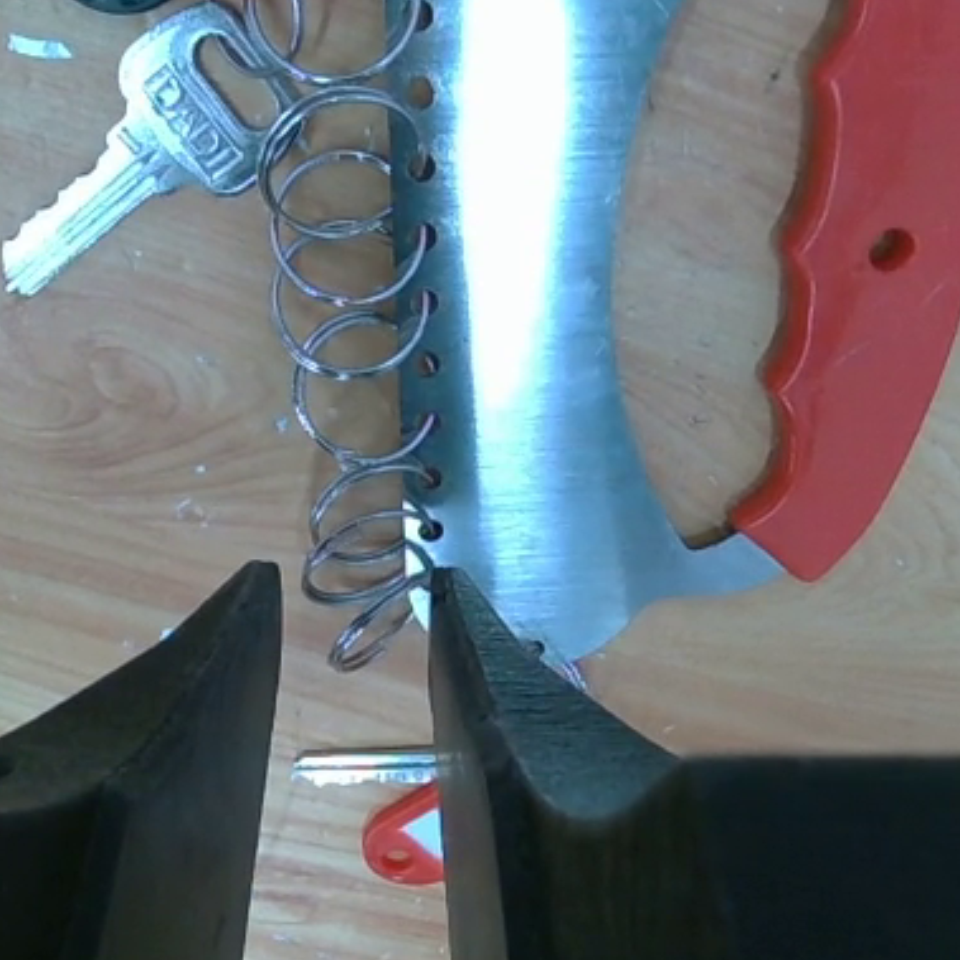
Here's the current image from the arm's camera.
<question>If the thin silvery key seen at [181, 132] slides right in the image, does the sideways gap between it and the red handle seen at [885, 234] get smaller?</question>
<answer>Yes.</answer>
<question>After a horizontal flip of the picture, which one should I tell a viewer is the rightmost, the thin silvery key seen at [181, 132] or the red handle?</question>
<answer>The thin silvery key.</answer>
